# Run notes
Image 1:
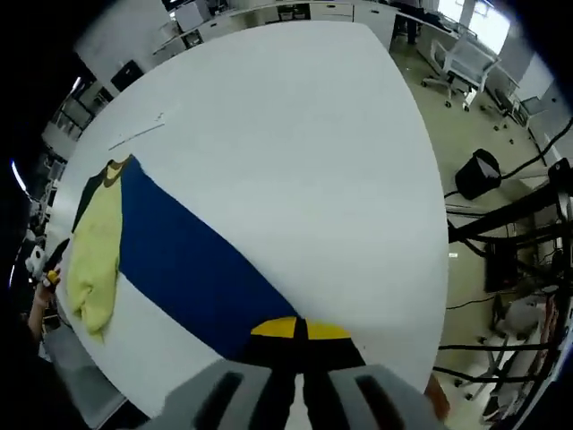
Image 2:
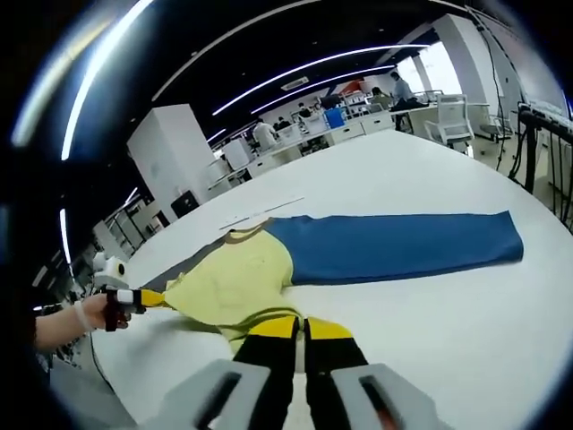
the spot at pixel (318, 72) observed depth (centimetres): 423.4
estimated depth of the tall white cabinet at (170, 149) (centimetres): 212.4
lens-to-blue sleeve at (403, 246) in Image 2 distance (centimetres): 19.9
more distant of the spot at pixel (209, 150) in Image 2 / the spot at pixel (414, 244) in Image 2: spot at pixel (209, 150) in Image 2
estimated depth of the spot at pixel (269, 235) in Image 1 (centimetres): 16.9
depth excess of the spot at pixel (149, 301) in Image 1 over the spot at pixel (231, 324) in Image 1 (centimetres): 2.2
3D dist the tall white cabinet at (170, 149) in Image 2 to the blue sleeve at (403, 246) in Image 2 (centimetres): 302.8
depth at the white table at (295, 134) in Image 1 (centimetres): 19.6
